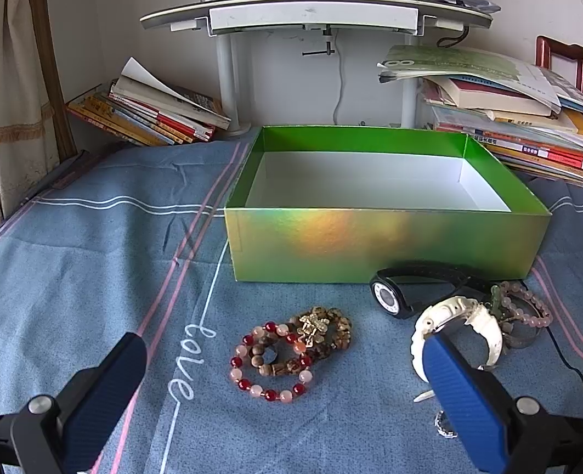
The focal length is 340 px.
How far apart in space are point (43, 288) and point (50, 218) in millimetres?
163

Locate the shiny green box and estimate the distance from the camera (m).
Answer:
(387,242), 0.248 m

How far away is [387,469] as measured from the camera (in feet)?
0.497

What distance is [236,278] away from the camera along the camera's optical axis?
280mm

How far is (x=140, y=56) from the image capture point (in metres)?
0.604

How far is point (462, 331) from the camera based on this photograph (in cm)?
22.9

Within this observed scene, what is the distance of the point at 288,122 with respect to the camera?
685mm

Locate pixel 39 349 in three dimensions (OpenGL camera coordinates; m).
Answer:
(-0.213, -0.095, -0.215)

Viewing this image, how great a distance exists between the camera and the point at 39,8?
1.159ft

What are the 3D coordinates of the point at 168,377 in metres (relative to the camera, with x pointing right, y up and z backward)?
(-0.083, -0.096, -0.206)

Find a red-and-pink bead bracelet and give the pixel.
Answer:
(272, 368)

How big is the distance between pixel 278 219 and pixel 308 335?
8.4cm

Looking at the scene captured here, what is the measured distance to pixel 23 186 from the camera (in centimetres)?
43.1

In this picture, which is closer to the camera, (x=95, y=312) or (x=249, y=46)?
(x=95, y=312)

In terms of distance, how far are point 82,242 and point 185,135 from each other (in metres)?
0.286

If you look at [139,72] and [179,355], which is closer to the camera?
[179,355]

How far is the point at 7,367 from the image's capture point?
7.66 inches

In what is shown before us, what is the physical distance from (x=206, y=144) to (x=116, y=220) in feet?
0.732

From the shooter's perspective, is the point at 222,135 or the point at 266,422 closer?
the point at 266,422
